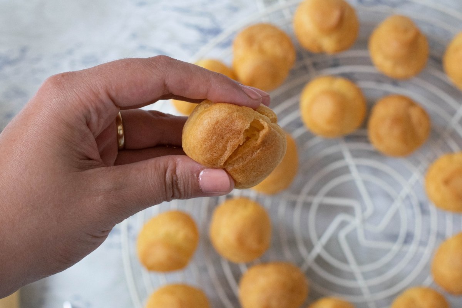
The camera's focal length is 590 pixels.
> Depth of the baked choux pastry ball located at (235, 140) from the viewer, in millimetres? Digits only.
251
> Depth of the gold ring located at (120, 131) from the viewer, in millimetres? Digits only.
292
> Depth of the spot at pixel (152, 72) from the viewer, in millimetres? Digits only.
260
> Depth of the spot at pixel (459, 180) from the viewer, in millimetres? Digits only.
366
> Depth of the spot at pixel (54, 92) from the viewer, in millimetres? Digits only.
252
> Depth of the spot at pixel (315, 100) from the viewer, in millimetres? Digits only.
380
